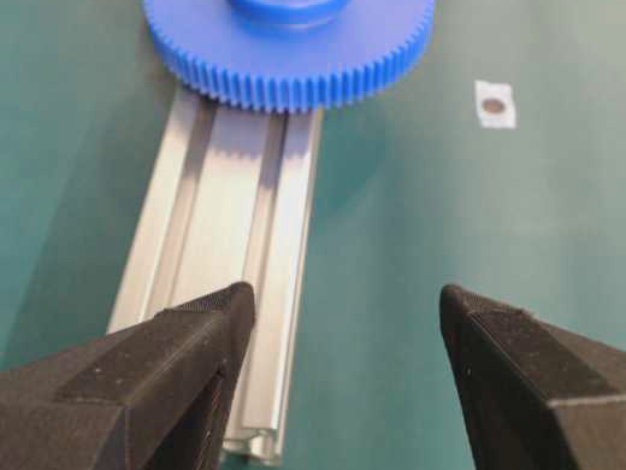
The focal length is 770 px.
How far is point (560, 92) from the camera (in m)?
0.379
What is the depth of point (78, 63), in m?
0.376
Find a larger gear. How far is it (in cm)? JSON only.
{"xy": [273, 48], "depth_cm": 30.4}
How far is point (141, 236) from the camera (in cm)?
28.4
